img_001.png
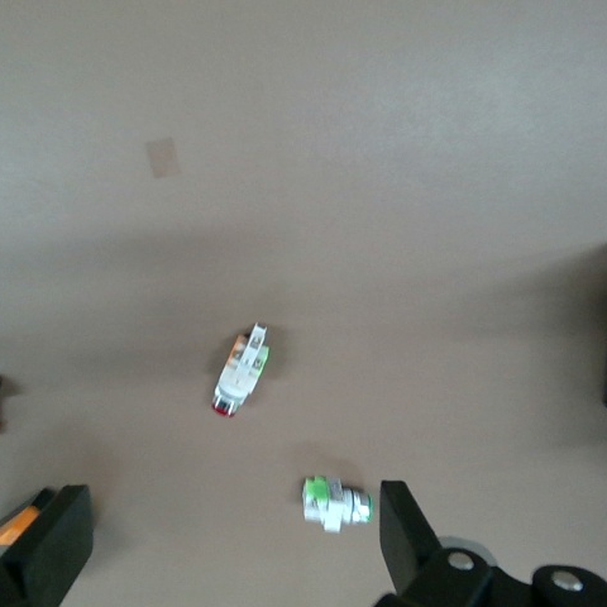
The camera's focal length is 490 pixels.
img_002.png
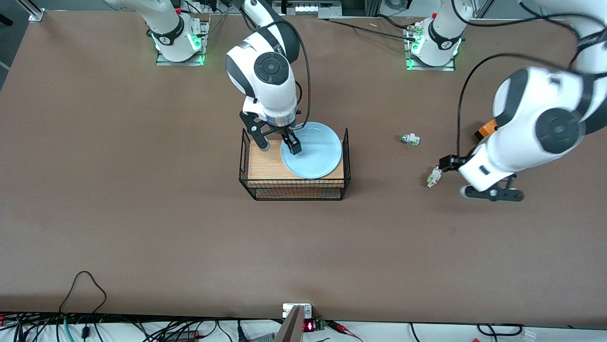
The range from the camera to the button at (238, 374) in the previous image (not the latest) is 41.2 cm.
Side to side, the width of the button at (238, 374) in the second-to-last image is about 3.1 cm.
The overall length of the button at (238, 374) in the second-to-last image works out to 8.5 cm.
